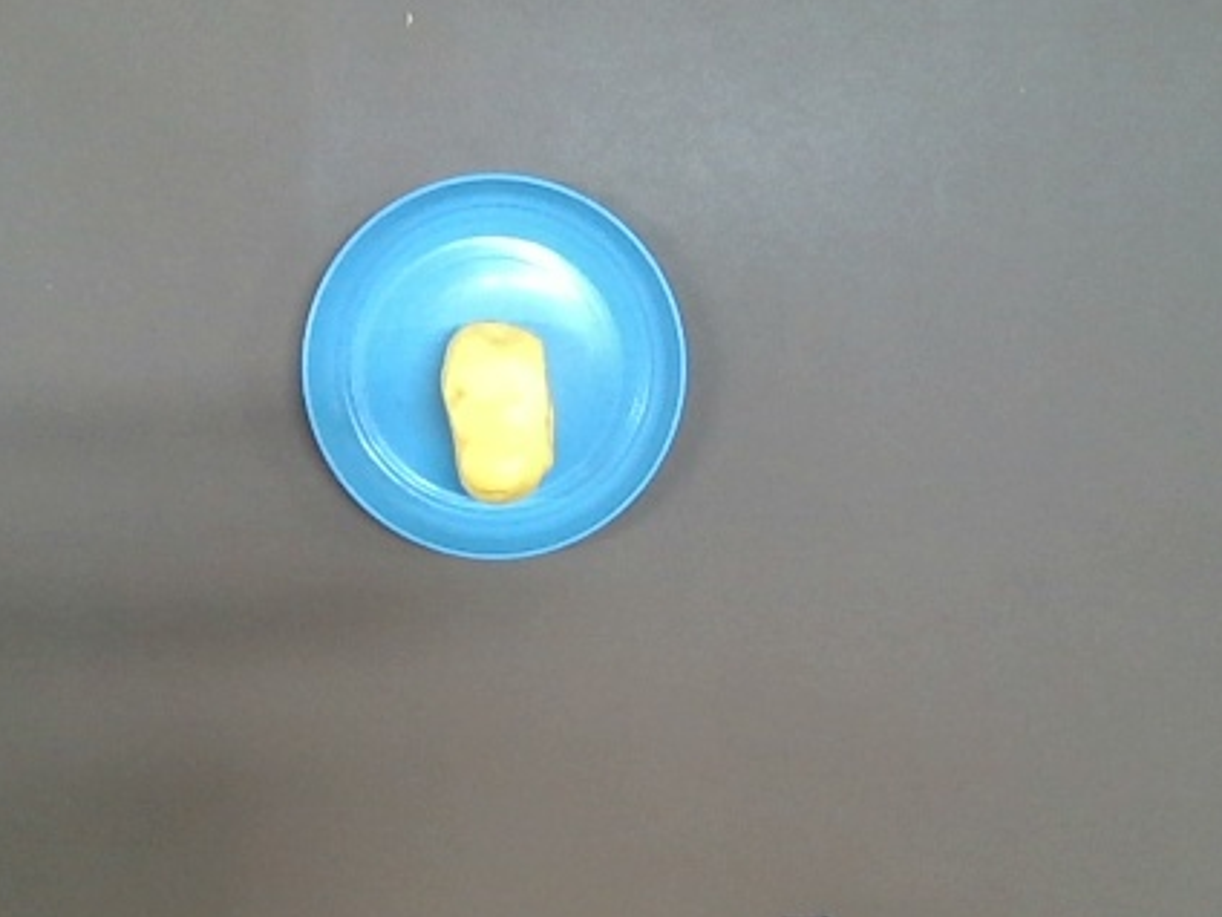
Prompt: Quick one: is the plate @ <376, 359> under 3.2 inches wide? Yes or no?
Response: No.

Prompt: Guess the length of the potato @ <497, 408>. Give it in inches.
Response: 3 inches.

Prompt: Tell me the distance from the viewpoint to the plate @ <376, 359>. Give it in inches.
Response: 23 inches.

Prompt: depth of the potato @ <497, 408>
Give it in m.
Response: 0.55 meters.

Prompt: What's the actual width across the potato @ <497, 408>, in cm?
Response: 5 centimeters.

